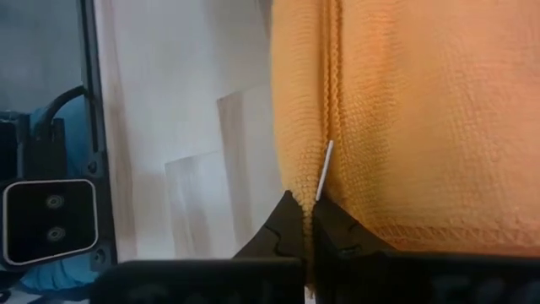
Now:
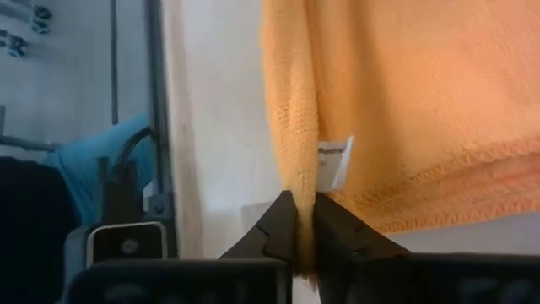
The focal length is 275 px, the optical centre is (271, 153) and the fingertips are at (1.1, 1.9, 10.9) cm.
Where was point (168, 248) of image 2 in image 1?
[98, 205]
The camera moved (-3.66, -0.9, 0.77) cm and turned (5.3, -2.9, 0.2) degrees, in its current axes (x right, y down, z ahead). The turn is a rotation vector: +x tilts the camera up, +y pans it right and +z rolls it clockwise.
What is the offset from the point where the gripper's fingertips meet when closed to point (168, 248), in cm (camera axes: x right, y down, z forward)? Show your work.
Same point in image 1: (98, 205)
Lens distortion: small
Corrected for the turn = (98, 205) rotated by (-5.3, 2.9, -0.2) degrees = (114, 230)
Parallax in x = 114 - 168 = -54 px
Pixels from centre = 114 - 271 = -157 px
Depth = (focal length · move right - pixels from centre · move ahead) / parallax = (275 · (-3.66) - (-157) · 0.77) / (-54) = (-1006.5 - (-120.89)) / (-54) = -885.61 / (-54) = 16.4 cm
Right of the camera ≈ -6.3 cm
Down from the camera ≈ 5.8 cm
From the fingertips = (right, down, depth) - fingertips = (-6.3, 5.8, 16.4) - (1.1, 1.9, 10.9) = (-7.4, 3.9, 5.5) cm
Is that point where the fingertips would close? no
